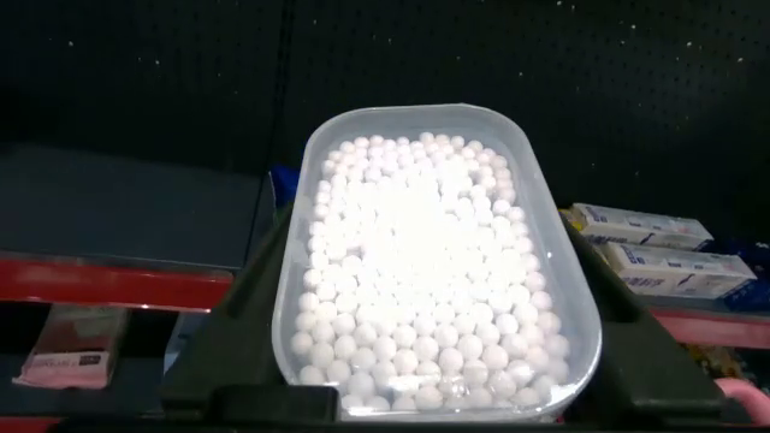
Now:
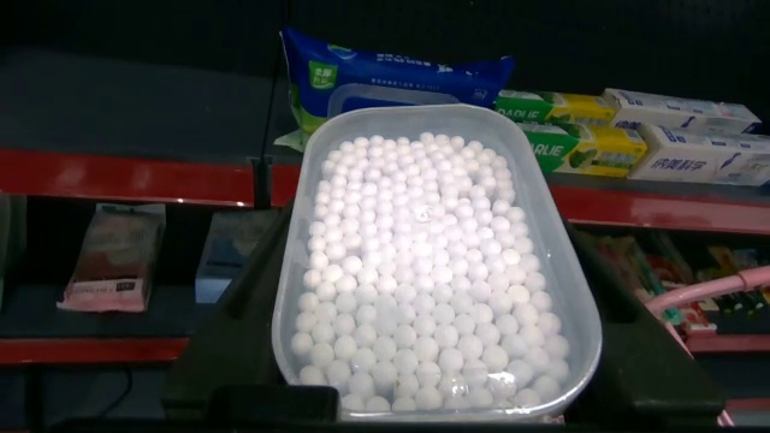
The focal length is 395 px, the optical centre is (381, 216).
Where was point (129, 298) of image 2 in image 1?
[92, 373]
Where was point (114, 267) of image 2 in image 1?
[80, 339]
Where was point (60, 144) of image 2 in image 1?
[42, 253]
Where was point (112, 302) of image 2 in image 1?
[73, 377]
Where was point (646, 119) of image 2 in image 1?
[611, 233]
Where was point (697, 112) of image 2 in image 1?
[656, 228]
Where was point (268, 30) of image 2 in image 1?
[260, 127]
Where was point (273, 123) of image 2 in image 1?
[257, 228]
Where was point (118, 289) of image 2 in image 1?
[81, 363]
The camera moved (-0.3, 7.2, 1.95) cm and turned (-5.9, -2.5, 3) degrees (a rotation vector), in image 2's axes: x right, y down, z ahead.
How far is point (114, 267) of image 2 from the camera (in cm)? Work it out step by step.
Match in image 1: (80, 339)
Lens distortion: small
Corrected for the turn = (80, 339) rotated by (5.9, 2.5, -3) degrees = (119, 307)
Shift in y = 307 − 267 = 40 px
Pixels from centre = 307 − 216 = 91 px
Depth = (focal length × move down − pixels from centre × move ahead) ÷ shift = (395 × 7.2 − 91 × 1.95) ÷ 40 = (2844 − 177.45) ÷ 40 = 2666.55 ÷ 40 = 66.7 cm
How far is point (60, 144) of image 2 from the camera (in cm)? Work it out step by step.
Match in image 1: (42, 253)
Lens distortion: small
Corrected for the turn = (42, 253) rotated by (5.9, 2.5, -3) degrees = (74, 228)
Shift in y = 228 − 144 = 84 px
Pixels from centre = 228 − 216 = 12 px
Depth = (focal length × move down − pixels from centre × move ahead) ÷ shift = (395 × 7.2 − 12 × 1.95) ÷ 84 = (2844 − 23.4) ÷ 84 = 2820.6 ÷ 84 = 33.6 cm
